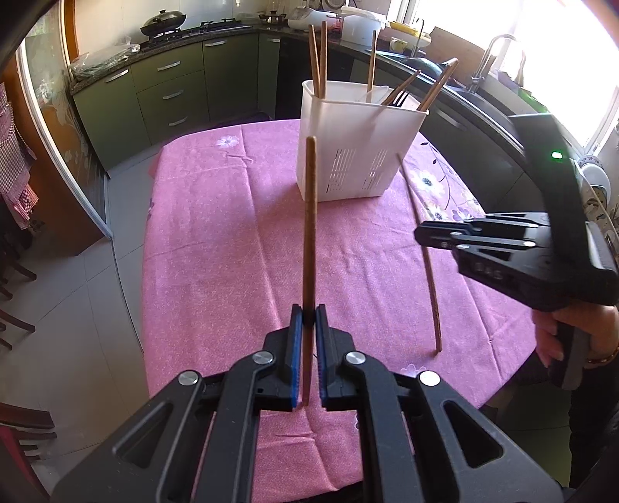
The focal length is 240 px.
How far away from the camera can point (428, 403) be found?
0.171ft

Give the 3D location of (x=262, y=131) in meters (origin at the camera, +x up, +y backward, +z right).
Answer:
(0.237, -0.413, -0.085)

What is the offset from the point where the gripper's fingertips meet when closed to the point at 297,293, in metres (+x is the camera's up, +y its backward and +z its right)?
(-0.009, -0.130, -0.010)

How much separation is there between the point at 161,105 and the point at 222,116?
0.511 m

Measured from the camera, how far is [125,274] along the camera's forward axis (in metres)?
0.940

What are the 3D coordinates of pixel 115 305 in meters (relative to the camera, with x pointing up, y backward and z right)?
(-0.247, -0.856, -0.922)

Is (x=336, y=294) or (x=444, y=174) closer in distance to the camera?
(x=336, y=294)

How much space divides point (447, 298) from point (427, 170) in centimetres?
27.2

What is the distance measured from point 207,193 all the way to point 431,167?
0.428 metres

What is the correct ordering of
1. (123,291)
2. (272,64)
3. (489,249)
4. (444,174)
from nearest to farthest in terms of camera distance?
(489,249) < (444,174) < (123,291) < (272,64)

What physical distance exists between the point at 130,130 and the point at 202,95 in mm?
550

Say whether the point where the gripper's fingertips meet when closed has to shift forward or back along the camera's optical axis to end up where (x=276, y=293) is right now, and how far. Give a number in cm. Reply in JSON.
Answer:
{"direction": "forward", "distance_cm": 12.7}

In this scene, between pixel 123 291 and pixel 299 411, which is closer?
pixel 299 411

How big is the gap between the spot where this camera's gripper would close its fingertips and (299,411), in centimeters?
13.8

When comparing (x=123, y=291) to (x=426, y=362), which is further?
(x=123, y=291)

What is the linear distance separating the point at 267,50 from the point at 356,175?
1.527m

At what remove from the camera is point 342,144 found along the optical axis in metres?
0.242

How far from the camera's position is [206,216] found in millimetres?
298

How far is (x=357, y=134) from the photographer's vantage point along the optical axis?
0.761ft

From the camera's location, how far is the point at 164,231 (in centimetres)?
27.9

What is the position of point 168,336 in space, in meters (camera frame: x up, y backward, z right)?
(-0.089, -0.216, -0.150)

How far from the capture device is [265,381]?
0.070 m

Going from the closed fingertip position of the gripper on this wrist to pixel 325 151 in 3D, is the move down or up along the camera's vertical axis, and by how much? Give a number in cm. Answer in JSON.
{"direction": "up", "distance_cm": 14.9}

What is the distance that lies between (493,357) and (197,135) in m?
0.638

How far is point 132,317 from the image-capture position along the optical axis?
0.848 meters

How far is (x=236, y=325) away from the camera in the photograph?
0.235m

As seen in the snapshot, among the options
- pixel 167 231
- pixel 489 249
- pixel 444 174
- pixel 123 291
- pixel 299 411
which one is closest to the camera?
pixel 489 249
